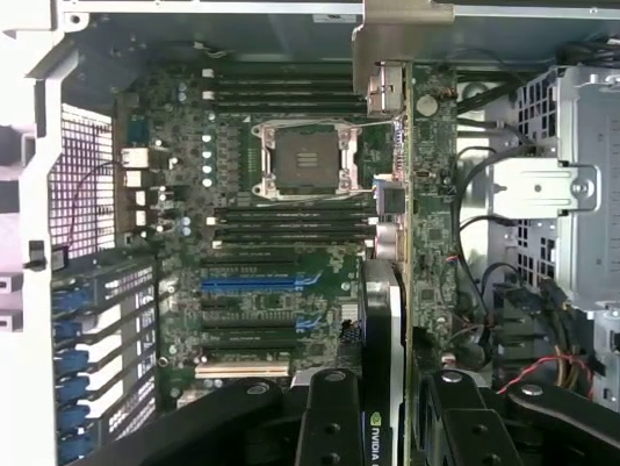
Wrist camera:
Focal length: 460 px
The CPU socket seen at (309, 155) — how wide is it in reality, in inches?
It measures about 3in.

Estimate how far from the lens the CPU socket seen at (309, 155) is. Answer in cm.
Approximately 43cm.

